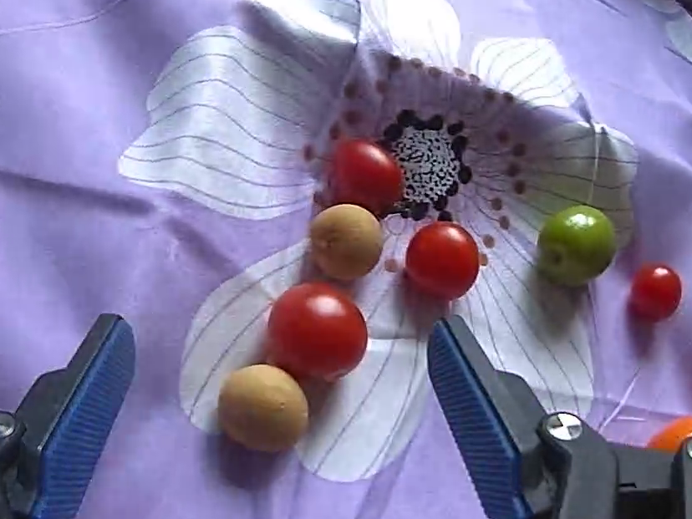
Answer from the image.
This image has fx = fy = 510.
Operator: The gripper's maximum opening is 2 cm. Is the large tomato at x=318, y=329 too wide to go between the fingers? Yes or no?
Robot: Yes.
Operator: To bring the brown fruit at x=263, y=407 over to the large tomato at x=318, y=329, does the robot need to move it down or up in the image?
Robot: up
